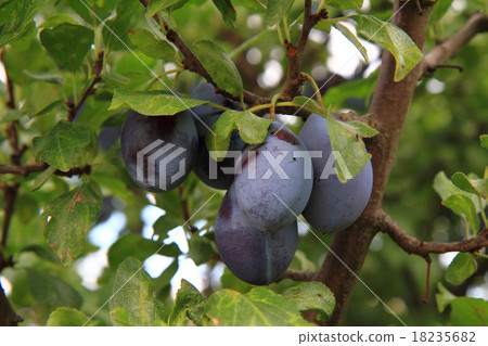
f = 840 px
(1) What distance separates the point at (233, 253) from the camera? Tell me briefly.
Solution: 35.9 centimeters, roughly.
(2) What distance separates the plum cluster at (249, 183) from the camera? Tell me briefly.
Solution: 33.6 centimeters, roughly.
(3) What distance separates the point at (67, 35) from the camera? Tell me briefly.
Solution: 40.4 centimeters, roughly.
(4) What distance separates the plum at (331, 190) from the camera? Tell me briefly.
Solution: 35.3 centimeters, roughly.
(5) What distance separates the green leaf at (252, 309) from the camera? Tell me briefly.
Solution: 30.6 centimeters, roughly.
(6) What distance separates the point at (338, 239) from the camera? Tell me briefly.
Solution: 40.9 centimeters, roughly.
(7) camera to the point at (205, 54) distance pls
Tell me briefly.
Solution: Close to 35.3 centimeters.
